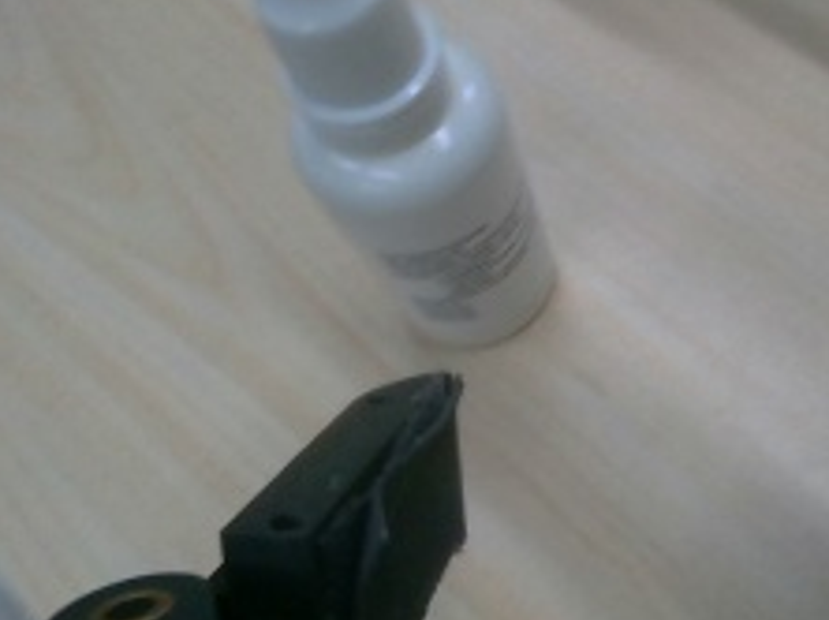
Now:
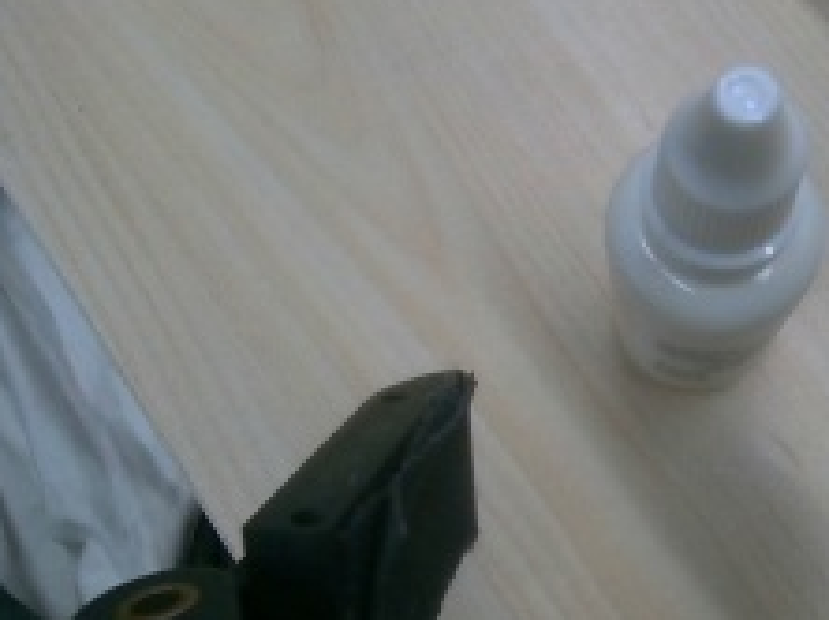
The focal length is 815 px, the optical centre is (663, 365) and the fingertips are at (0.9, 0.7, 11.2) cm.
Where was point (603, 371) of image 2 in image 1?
[392, 349]
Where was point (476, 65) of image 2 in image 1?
[240, 107]
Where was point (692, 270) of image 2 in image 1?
[347, 138]
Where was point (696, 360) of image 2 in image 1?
[433, 277]
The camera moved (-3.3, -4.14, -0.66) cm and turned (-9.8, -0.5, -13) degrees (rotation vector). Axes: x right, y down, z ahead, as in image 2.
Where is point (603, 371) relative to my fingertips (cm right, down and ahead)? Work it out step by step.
In image 1: (392, 349)
Lens distortion: small
Without the rotation = (392, 349) rotated by (9.8, 0.5, 13) degrees = (420, 147)
Parallax in y = 147 − 371 = -224 px
Pixels from centre = 147 − 365 = -218 px
Depth = (focal length × move down − pixels from centre × move ahead) / parallax = (815 × (-4.14) − (-218) × (-0.66)) / (-224) = (-3374.1 − 143.88) / (-224) = -3517.98 / (-224) = 15.7 cm
Right of the camera = (x − centre x) × depth / focal length = (603 − 663) × 15.7 / 815 = -1.2 cm
Down from the camera = (y − centre y) × depth / focal length = (371 − 365) × 15.7 / 815 = 0.1 cm
Offset = (right, down, depth) − fingertips = (-1.2, 0.1, 15.7) − (0.9, 0.7, 11.2) = (-2.1, -0.6, 4.5) cm
Is that point where the fingertips would close? no
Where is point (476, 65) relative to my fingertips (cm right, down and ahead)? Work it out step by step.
In image 1: (240, 107)
Lens distortion: small
Without the rotation = (240, 107) rotated by (9.8, 0.5, 13) degrees = (305, -153)
Parallax in y = -153 − 65 = -218 px
Pixels from centre = -153 − 365 = -518 px
Depth = (focal length × move down − pixels from centre × move ahead) / parallax = (815 × (-4.14) − (-518) × (-0.66)) / (-218) = (-3374.1 − 341.88) / (-218) = -3715.98 / (-218) = 17.0 cm
Right of the camera = (x − centre x) × depth / focal length = (476 − 663) × 17.0 / 815 = -3.9 cm
Down from the camera = (y − centre y) × depth / focal length = (65 − 365) × 17.0 / 815 = -6.3 cm
Offset = (right, down, depth) − fingertips = (-3.9, -6.3, 17.0) − (0.9, 0.7, 11.2) = (-4.8, -7.0, 5.8) cm
Is that point where the fingertips would close? no
